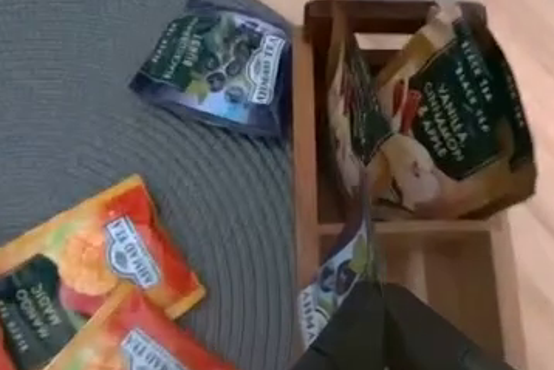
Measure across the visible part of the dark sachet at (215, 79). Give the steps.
Actual size ≈ 5.8 cm
Edges: (202, 121), (238, 9)
Size in the image = √((238 - 202)² + (121 - 9)²) = 118 px
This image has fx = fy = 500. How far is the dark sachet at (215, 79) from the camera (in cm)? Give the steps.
Distance from the camera = focal length · actual size / size in the image = 500 · 5.8 / 118 = 24.6 cm
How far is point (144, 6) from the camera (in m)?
0.252
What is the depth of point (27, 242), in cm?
21.5
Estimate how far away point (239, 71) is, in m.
0.236
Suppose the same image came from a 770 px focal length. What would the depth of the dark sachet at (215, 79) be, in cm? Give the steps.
Distance from the camera = focal length · actual size / size in the image = 770 · 5.8 / 118 = 37.8 cm
